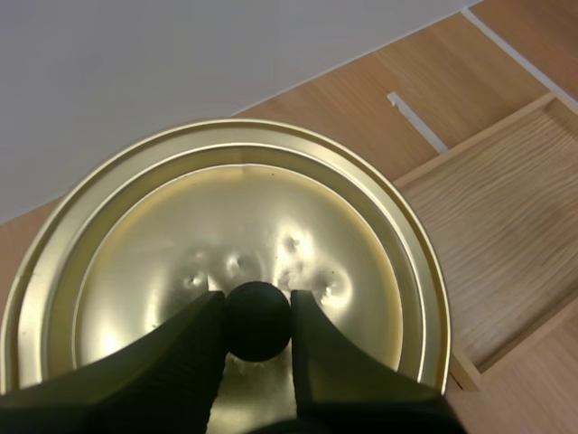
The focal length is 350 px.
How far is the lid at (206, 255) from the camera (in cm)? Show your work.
Real size ≈ 15.8 cm
Edges: (27, 255), (433, 255)
Size in pixels = 433 − 27 = 406 px
Distance = focal length × real size ÷ size in pixels = 350 × 15.8 ÷ 406 = 13.6 cm
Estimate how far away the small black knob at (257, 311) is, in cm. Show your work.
Real size ≈ 2.7 cm
Edges: (257, 281), (257, 361)
Size in pixels = 361 − 281 = 80 px
Distance = focal length × real size ÷ size in pixels = 350 × 2.7 ÷ 80 = 11.8 cm
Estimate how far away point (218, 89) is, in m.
0.308
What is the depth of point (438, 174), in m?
0.322
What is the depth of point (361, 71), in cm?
38.0
